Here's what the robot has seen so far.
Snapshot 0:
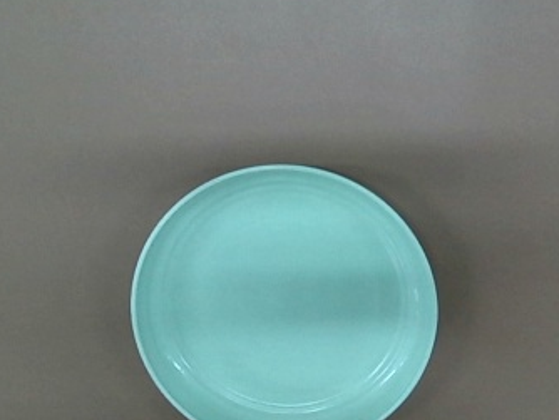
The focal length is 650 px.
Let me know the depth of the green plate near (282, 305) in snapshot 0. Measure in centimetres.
44.2 cm
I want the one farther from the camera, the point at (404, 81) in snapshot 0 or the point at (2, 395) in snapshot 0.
the point at (2, 395) in snapshot 0
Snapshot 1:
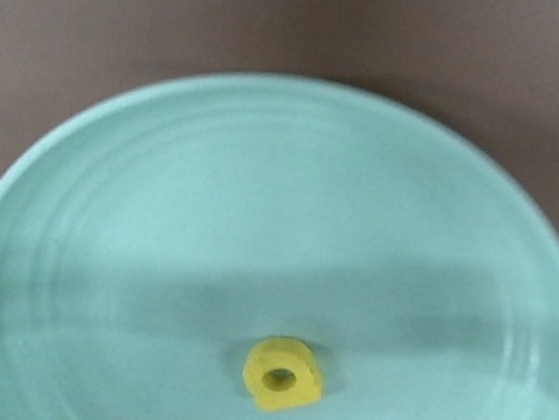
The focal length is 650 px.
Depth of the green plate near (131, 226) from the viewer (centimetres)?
21.2 cm
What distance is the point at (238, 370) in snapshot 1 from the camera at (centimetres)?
23.2 cm
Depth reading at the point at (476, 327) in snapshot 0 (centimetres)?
43.8 cm
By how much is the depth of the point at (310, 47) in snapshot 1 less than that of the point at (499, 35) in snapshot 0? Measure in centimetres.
20.7 cm
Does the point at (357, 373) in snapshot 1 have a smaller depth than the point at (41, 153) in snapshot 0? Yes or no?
yes
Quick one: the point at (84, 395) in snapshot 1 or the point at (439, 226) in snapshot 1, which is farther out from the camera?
the point at (84, 395) in snapshot 1
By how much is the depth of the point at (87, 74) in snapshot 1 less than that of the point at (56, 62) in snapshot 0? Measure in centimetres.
22.4 cm
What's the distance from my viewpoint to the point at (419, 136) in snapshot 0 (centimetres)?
41.2 cm
